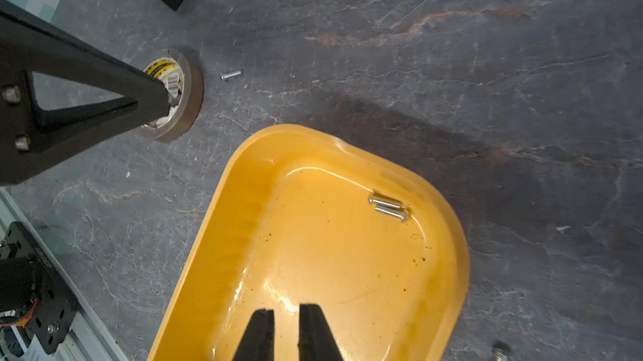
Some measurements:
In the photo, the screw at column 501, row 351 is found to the right of the gripper.
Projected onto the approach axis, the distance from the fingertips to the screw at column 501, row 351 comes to 54 mm.
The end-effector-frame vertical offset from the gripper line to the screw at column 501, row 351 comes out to 91 mm down.
